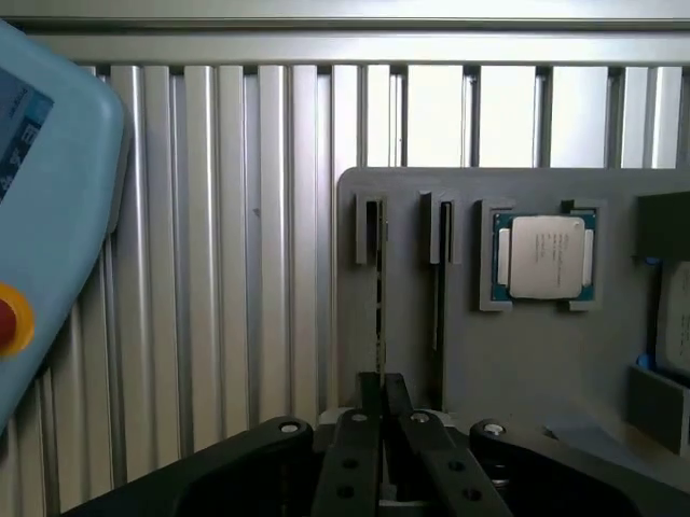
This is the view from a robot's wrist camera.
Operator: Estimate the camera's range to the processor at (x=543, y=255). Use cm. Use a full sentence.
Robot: The processor at (x=543, y=255) is at a depth of 21.4 centimetres.
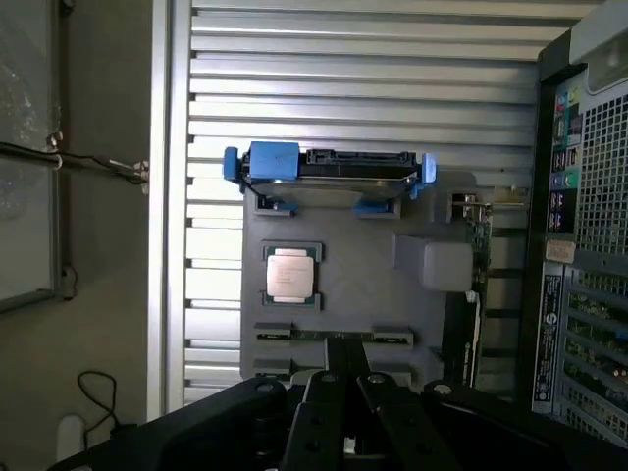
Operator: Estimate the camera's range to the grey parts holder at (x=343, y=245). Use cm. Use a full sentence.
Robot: The grey parts holder at (x=343, y=245) is at a depth of 36.3 centimetres.
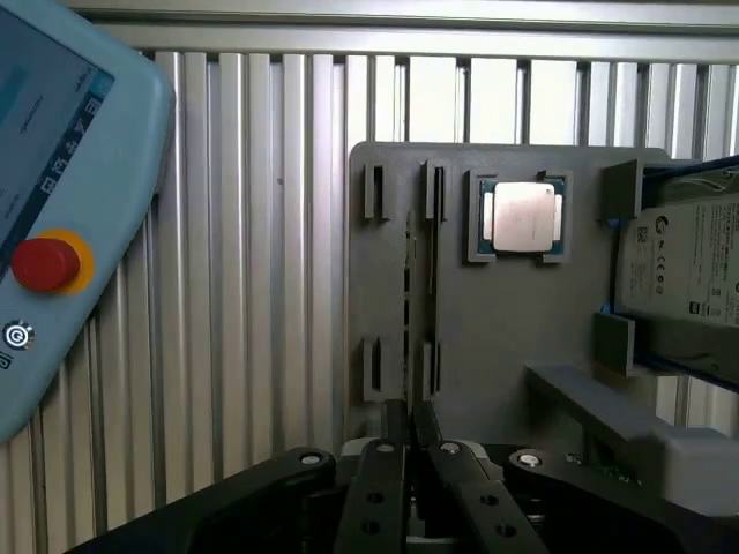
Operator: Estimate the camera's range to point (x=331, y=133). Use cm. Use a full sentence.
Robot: Point (x=331, y=133) is at a depth of 29.3 centimetres.
